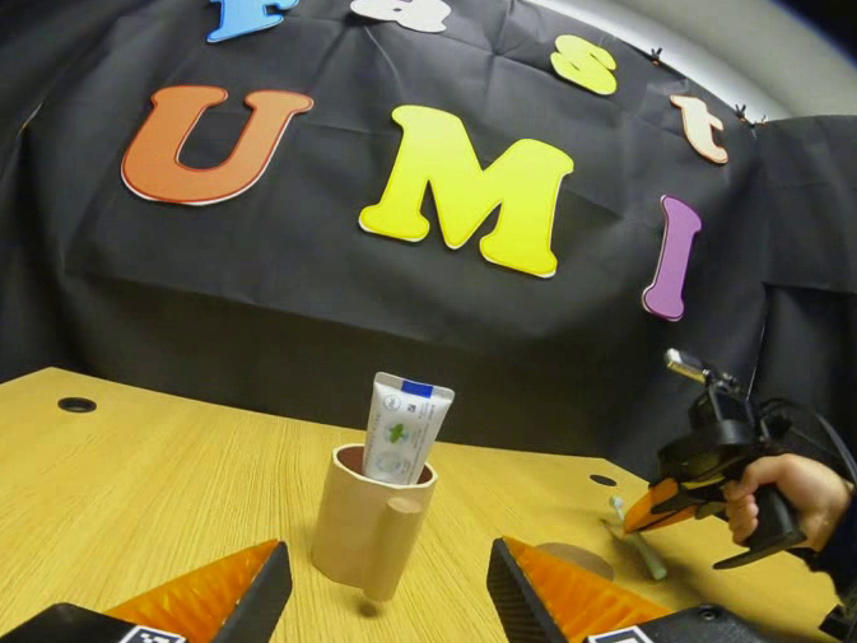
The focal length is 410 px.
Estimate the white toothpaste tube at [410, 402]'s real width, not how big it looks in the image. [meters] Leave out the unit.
0.042
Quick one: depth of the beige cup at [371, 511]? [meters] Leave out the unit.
0.244
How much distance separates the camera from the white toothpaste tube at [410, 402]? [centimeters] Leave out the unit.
23.7
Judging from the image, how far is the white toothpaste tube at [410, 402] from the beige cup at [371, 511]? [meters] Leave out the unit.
0.083
